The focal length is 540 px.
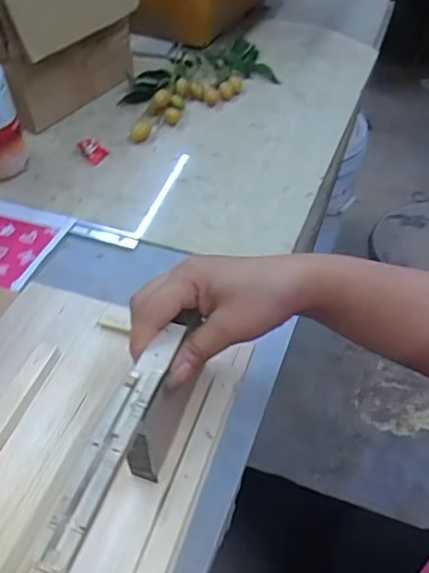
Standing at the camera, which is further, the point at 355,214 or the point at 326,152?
the point at 355,214

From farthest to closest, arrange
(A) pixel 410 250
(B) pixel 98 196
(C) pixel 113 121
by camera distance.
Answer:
(A) pixel 410 250
(C) pixel 113 121
(B) pixel 98 196

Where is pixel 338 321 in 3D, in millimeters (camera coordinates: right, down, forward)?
(79, 22, 348)

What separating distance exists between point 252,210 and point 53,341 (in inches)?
10.55

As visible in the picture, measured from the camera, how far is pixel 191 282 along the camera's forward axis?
1.052 feet

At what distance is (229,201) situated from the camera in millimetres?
598

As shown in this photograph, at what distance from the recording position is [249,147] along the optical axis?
2.220 feet

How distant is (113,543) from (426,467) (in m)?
0.981

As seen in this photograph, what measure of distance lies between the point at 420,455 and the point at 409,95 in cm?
129.8

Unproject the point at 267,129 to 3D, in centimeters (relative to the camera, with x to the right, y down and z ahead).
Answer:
(6.9, -20.6, 70.0)

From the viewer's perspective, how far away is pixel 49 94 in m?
0.694

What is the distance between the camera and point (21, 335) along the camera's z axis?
0.435 metres

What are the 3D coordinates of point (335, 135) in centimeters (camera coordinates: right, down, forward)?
(15.9, -19.9, 70.6)

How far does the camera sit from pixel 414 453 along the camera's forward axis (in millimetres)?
1148

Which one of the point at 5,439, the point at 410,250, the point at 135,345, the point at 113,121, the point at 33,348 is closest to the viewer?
the point at 135,345

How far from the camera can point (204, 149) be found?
2.222ft

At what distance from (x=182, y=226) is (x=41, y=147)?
244 millimetres

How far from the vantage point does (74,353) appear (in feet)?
1.392

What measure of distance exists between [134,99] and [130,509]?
583mm

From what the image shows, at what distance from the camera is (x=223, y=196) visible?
0.601m

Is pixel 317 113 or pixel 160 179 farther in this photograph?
pixel 317 113

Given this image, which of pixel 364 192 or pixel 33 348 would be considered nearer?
pixel 33 348
